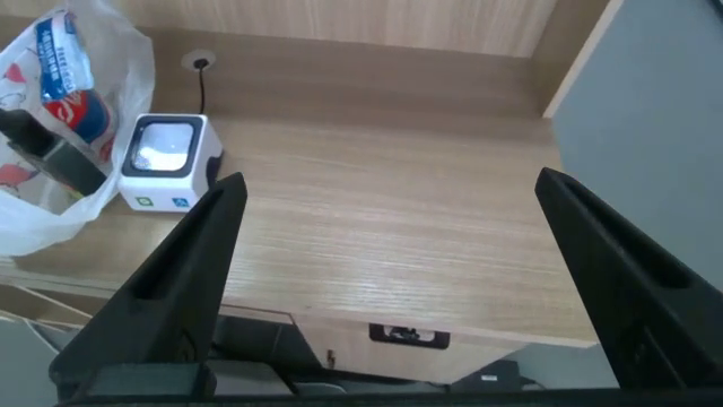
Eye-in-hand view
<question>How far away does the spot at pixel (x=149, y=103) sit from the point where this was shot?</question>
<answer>approximately 0.456 m</answer>
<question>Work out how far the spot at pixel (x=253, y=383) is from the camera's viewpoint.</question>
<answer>approximately 0.846 m</answer>
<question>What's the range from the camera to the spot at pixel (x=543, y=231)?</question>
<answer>approximately 0.407 m</answer>
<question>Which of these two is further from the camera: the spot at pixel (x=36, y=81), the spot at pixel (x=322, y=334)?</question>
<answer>the spot at pixel (x=322, y=334)</answer>
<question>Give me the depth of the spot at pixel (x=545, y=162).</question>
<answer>approximately 0.461 m</answer>
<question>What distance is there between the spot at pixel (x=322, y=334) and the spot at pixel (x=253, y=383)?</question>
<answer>approximately 0.448 m</answer>
